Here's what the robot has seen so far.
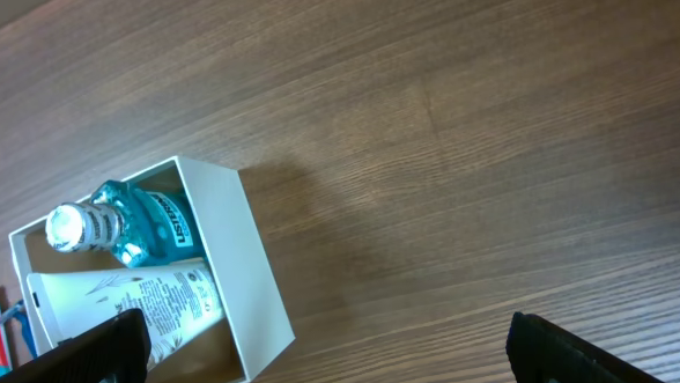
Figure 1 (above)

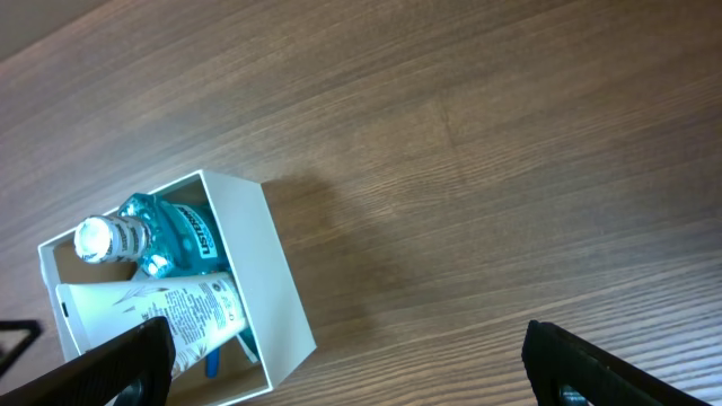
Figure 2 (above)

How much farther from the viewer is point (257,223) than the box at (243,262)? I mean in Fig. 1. 5.7 cm.
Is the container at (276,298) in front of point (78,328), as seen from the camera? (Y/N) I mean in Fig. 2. N.
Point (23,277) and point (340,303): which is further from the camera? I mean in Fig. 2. Point (23,277).
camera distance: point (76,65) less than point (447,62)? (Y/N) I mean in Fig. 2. N.
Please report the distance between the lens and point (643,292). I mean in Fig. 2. 31.5 cm.
